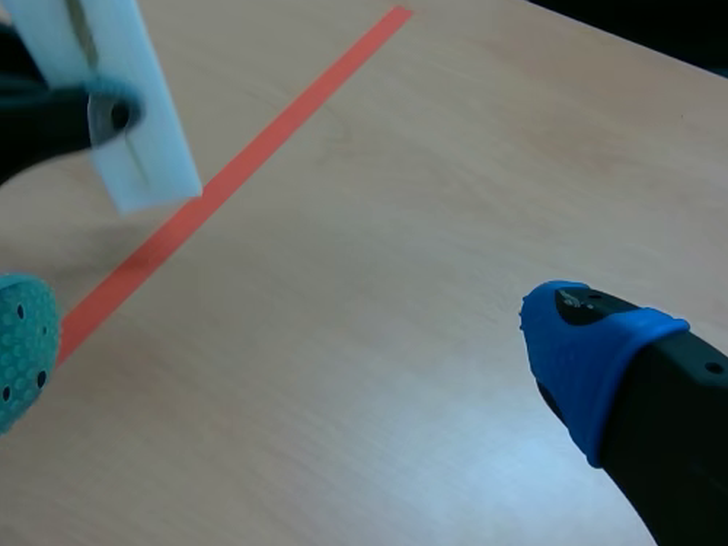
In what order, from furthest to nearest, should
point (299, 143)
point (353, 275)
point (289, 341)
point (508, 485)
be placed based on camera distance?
point (299, 143) > point (353, 275) > point (289, 341) > point (508, 485)

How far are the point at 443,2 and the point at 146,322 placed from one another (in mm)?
439

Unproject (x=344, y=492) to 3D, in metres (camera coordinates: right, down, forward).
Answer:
(-0.010, 0.114, 0.291)

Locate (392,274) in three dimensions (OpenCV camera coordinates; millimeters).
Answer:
(18, 1, 375)

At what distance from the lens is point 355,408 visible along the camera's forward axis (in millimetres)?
318

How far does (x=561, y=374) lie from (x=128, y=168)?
0.254 m

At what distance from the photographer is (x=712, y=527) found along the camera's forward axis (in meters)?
0.071

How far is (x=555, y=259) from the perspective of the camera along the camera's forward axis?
40.1 cm

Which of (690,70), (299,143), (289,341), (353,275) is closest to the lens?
(289,341)

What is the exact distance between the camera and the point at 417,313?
14.18 inches

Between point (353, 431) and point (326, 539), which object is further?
point (353, 431)

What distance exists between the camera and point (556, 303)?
0.101 m

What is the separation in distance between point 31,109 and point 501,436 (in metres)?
0.282

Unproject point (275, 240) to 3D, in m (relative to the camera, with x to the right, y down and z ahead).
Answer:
(-0.059, -0.021, 0.378)

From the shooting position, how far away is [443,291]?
0.373 metres

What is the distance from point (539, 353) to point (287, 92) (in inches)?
15.97

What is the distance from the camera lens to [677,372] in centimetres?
7.7

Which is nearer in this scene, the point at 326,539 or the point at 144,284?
the point at 326,539

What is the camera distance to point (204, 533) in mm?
270

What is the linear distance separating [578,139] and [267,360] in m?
0.322

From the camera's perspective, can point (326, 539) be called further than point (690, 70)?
No

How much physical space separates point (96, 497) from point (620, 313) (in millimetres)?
271

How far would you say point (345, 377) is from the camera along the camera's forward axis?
32.8 cm
